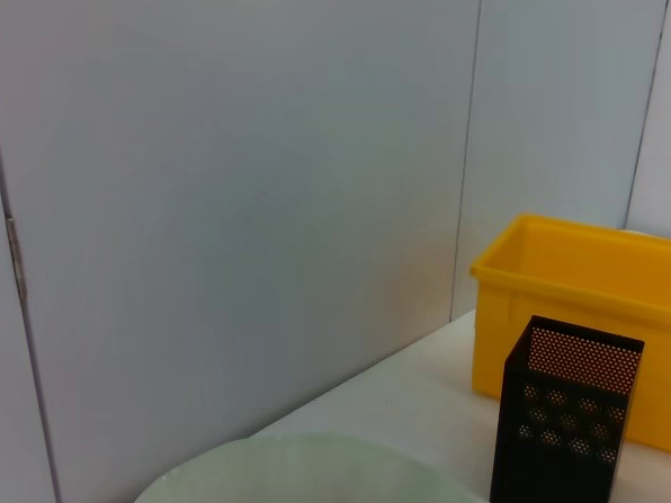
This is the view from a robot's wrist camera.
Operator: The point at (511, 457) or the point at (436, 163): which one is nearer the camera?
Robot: the point at (511, 457)
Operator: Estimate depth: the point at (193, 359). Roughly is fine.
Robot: 0.47 meters
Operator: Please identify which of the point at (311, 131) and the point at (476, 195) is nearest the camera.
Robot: the point at (311, 131)
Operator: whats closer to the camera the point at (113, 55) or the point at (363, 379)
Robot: the point at (113, 55)
